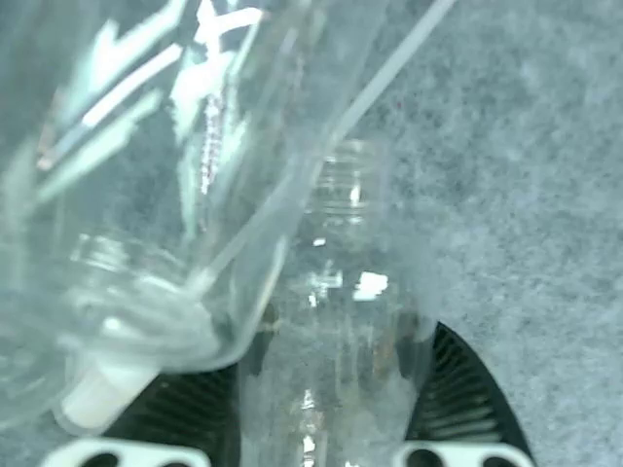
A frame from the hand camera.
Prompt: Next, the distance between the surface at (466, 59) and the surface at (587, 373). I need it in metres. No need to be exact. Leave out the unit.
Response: 0.10

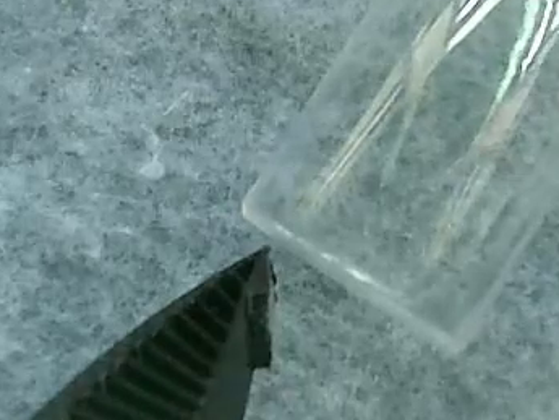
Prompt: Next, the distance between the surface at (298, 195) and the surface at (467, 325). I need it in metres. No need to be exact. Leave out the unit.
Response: 0.04

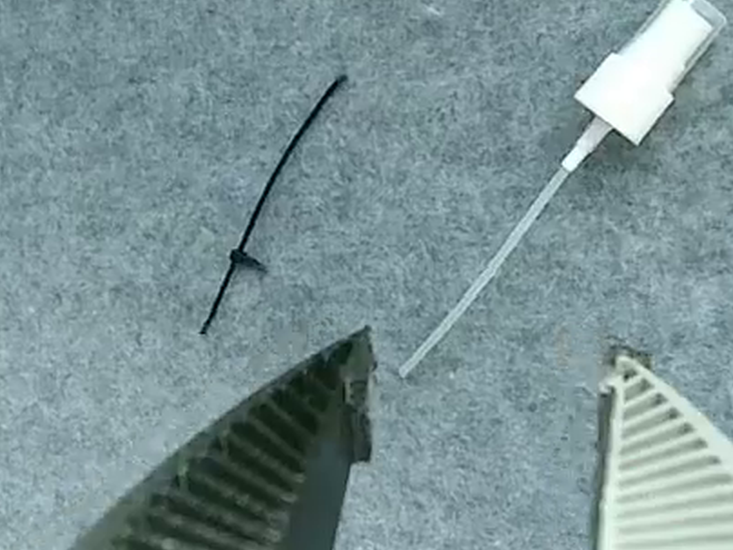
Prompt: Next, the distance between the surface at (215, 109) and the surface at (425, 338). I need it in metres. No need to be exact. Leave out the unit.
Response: 0.11

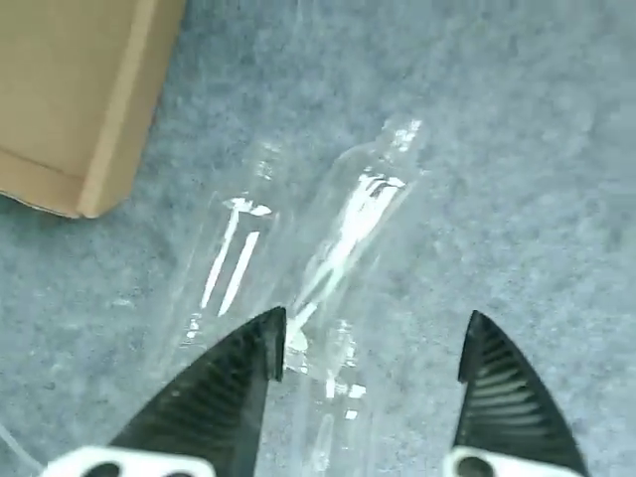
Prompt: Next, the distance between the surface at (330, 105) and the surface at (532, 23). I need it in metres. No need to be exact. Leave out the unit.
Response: 0.10

